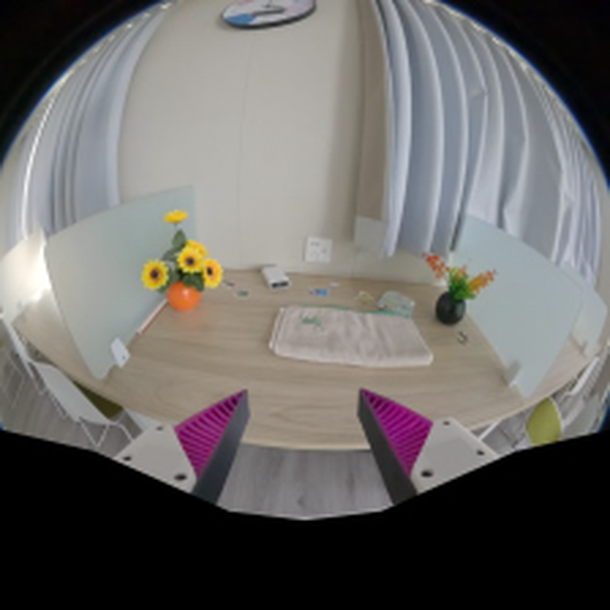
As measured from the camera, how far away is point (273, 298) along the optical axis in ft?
2.33

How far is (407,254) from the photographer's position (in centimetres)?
81.8

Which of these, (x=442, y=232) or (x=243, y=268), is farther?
(x=243, y=268)

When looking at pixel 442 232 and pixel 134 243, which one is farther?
pixel 442 232

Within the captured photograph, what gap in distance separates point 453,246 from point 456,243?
0.055ft

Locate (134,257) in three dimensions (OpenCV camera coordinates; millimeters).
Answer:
(-414, -114, 460)

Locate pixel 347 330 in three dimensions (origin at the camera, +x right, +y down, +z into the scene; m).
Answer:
(0.100, 0.064, 0.566)

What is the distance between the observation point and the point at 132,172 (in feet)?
2.00

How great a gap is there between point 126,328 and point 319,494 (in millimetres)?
1077

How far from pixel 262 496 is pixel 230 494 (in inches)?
6.28

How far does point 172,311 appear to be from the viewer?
60.4cm

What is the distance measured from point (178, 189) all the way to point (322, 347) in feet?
2.04

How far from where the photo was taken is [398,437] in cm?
9.3

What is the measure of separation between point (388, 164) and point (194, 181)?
617mm

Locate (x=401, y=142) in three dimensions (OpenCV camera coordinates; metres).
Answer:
(0.260, -0.436, 0.494)

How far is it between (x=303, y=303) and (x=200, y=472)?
2.068ft

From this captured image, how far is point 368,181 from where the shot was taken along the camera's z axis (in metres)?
0.60

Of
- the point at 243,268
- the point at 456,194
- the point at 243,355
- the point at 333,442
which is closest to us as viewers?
the point at 333,442

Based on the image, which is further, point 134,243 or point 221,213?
point 221,213

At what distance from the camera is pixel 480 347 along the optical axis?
56.0 cm

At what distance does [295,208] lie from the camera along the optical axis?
0.74 meters

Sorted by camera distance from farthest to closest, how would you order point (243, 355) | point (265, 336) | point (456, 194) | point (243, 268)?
point (243, 268), point (456, 194), point (265, 336), point (243, 355)

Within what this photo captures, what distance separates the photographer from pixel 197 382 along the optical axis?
1.371 feet
